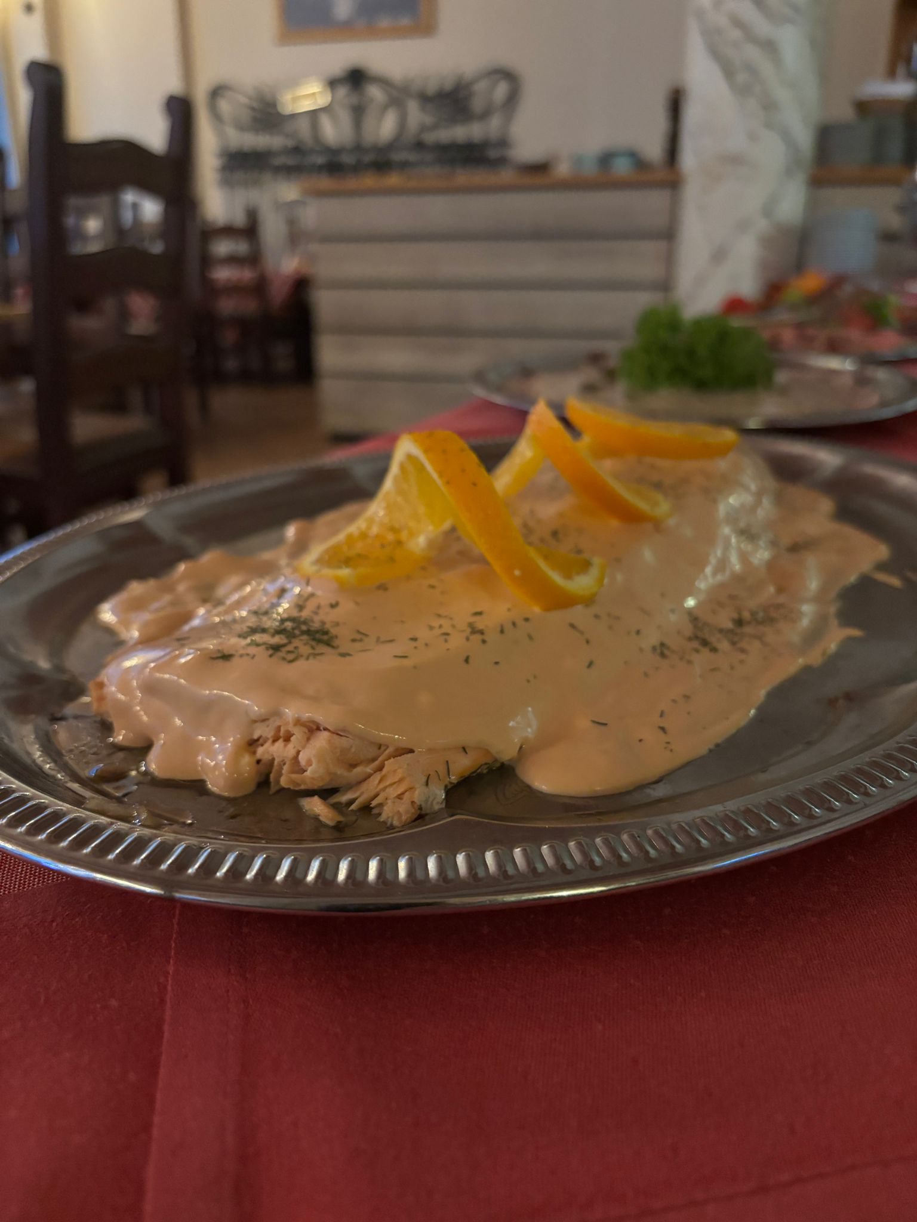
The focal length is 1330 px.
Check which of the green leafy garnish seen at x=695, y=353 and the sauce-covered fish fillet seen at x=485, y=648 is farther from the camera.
The green leafy garnish
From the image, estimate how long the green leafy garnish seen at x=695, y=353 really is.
Approximately 86 mm
